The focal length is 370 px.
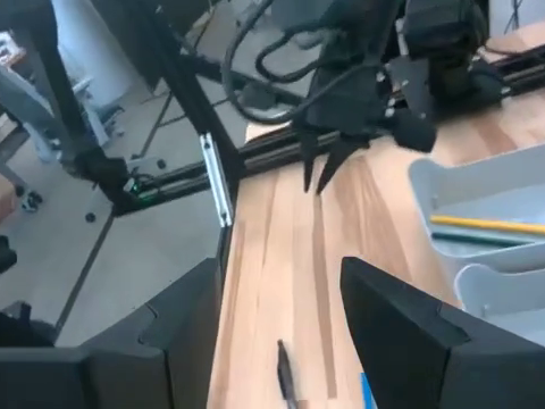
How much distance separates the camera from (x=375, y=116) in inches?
11.81

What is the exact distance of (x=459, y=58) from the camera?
0.518 metres

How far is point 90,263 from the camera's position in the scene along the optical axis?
2.091 meters

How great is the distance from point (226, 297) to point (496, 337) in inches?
17.53

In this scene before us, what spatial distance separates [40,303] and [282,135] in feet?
6.618

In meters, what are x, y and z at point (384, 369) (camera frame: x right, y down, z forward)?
(0.024, 0.036, 0.082)

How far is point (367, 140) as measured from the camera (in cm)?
35.8

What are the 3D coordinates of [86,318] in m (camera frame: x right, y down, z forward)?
(-0.922, 0.567, 1.754)

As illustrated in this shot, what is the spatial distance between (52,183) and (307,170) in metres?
3.483

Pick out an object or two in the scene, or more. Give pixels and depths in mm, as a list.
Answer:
- yellow pencil (495, 227): 406 mm
- dark grey pencil (472, 236): 410 mm

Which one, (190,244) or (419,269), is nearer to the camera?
(419,269)

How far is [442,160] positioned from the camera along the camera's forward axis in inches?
20.13

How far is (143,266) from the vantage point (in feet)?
6.096

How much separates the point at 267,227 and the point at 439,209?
23.0 centimetres

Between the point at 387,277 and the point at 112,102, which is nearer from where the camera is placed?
the point at 387,277

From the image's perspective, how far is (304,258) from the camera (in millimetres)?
484

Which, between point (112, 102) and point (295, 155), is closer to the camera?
point (295, 155)

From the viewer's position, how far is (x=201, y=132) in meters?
0.584
